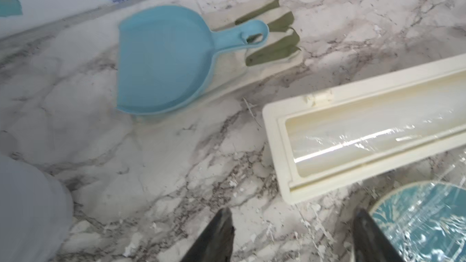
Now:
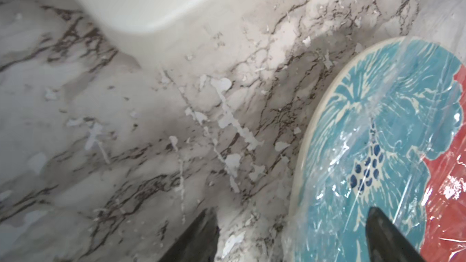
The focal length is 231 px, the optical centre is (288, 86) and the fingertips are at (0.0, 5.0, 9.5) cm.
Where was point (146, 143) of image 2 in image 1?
[286, 234]
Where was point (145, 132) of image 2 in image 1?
[285, 229]
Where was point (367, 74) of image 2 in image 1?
[395, 206]
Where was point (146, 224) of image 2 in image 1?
out of view
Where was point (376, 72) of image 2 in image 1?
[402, 205]
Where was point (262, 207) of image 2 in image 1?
out of view
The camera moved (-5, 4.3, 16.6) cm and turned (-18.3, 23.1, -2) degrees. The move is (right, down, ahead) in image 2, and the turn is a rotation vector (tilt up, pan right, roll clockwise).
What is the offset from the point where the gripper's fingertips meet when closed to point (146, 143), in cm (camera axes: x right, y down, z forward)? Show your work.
Same point in image 1: (286, 234)
Lens distortion: small
With the camera's turn undone = (286, 234) rotated by (18.3, -23.1, 2) degrees = (190, 151)
Shift in x = 190 - 146 = 44 px
Pixels from centre = 190 - 288 = -98 px
Depth = (focal length · move right - pixels from centre · move ahead) / shift = (231 · (-5) - (-98) · 16.6) / 44 = (-1155 - (-1626.8)) / 44 = 471.8 / 44 = 10.7 cm
Right of the camera = (x - centre x) · depth / focal length = (146 - 288) · 10.7 / 231 = -6.6 cm
Down from the camera = (y - centre y) · depth / focal length = (143 - 86) · 10.7 / 231 = 2.6 cm
From the fingertips = (right, down, depth) - fingertips = (-6.6, 2.6, 10.7) - (0.0, 5.0, 9.5) = (-6.6, -2.4, 1.2) cm
Is that point where the fingertips would close? no
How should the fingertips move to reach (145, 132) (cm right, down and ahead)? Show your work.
Same point in image 1: (285, 229)
Lens distortion: small
With the camera's turn undone = (285, 229) rotated by (18.3, -23.1, 2) degrees = (189, 147)
Shift in x = 189 - 145 = 44 px
Pixels from centre = 189 - 288 = -99 px
Depth = (focal length · move right - pixels from centre · move ahead) / shift = (231 · (-5) - (-99) · 16.6) / 44 = (-1155 - (-1643.4)) / 44 = 488.4 / 44 = 11.1 cm
Right of the camera ≈ -6.9 cm
Down from the camera ≈ 2.0 cm
From the fingertips = (right, down, depth) - fingertips = (-6.9, 2.0, 11.1) - (0.0, 5.0, 9.5) = (-6.9, -3.0, 1.6) cm
Is that point where the fingertips would close? no
